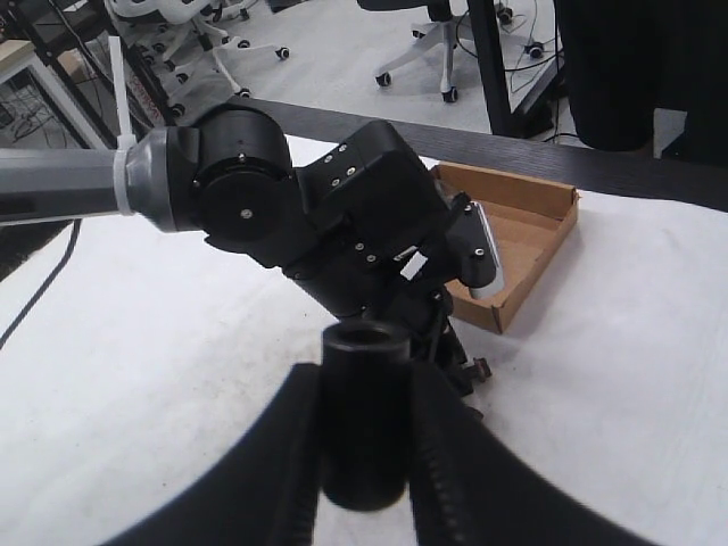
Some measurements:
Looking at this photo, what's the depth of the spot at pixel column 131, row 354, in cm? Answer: 60.8cm
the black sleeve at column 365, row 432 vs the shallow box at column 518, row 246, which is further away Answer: the shallow box
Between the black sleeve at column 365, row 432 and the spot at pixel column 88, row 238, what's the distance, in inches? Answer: 31.4in
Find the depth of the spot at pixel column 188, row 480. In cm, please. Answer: 47.8cm
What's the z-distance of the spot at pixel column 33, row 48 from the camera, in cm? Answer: 164.7cm
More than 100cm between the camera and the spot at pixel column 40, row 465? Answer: no
